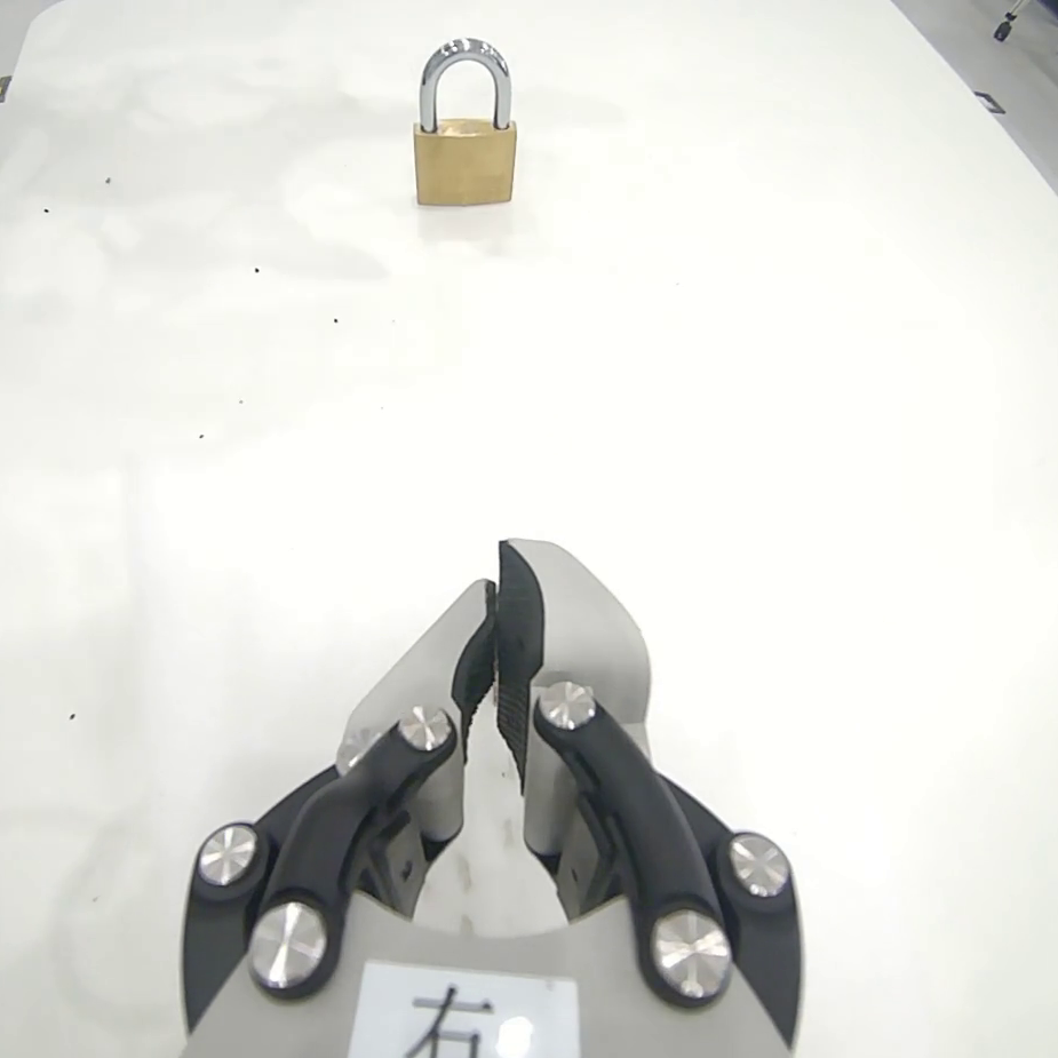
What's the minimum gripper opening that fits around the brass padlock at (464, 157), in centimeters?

3.9 centimeters

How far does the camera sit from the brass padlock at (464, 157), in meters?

0.233 meters

